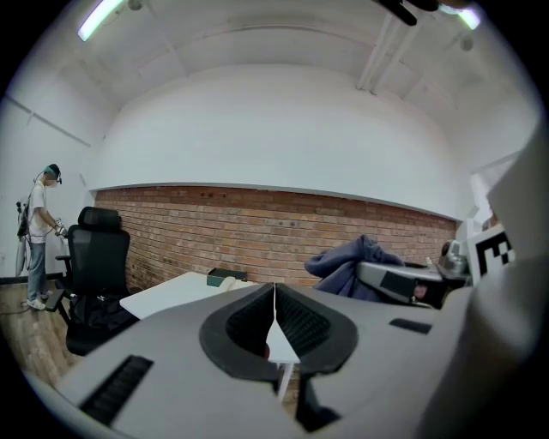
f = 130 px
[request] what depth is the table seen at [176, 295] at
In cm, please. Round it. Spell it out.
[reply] fifty-two centimetres
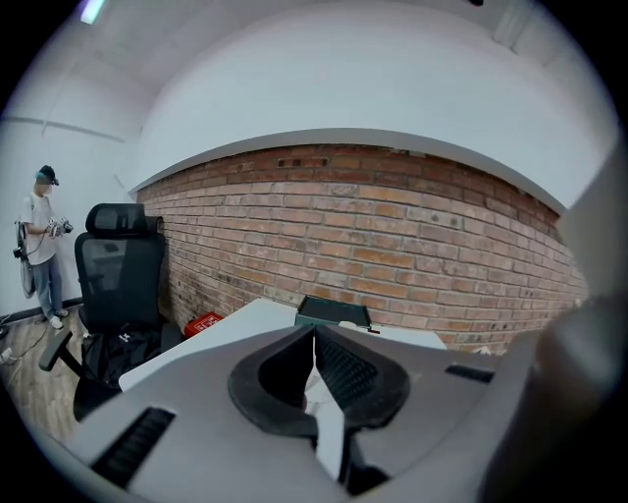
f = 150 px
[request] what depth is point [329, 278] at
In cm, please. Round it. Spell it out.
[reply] fifty-eight centimetres
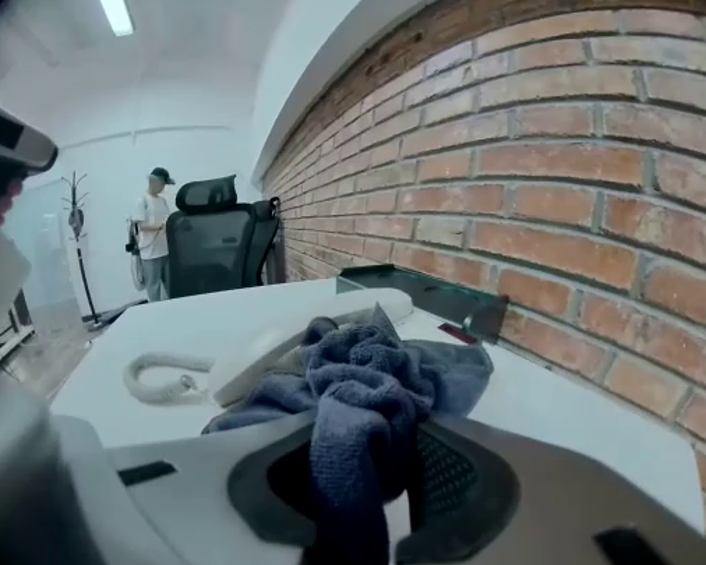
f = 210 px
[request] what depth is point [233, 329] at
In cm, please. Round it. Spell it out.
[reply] thirty-two centimetres
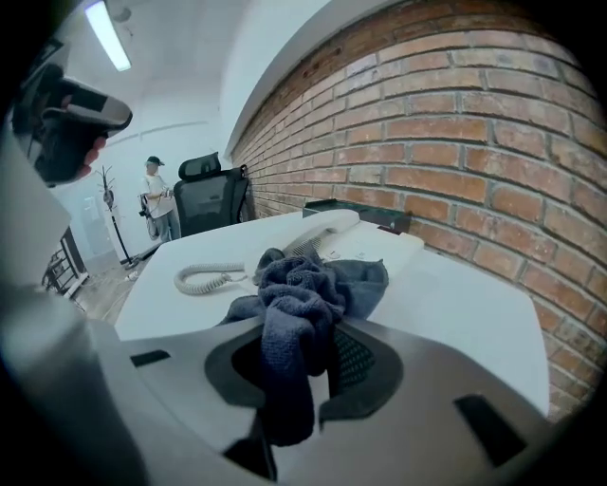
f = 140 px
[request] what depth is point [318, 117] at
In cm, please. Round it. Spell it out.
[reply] forty-four centimetres
